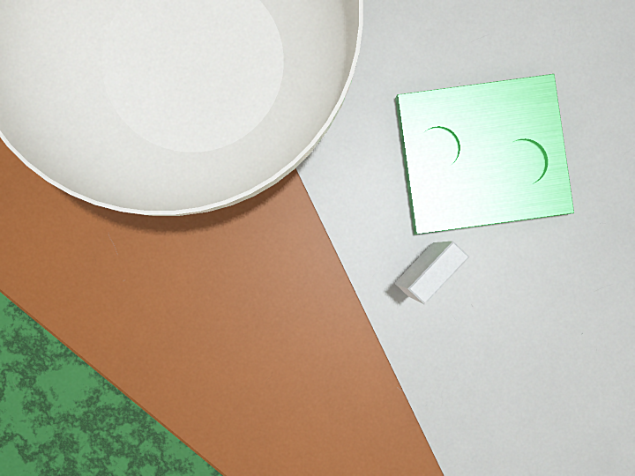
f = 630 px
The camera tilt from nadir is 1°.
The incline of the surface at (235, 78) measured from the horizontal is 0°.
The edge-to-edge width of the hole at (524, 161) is 26 mm.
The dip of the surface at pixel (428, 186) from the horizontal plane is 0°.
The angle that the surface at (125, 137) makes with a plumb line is 53°.
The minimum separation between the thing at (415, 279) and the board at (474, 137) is 6 mm.
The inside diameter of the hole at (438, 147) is 24 mm.
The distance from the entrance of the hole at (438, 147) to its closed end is 5 mm.
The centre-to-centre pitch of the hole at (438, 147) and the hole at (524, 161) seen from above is 48 mm.
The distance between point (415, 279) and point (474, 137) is 96 mm.
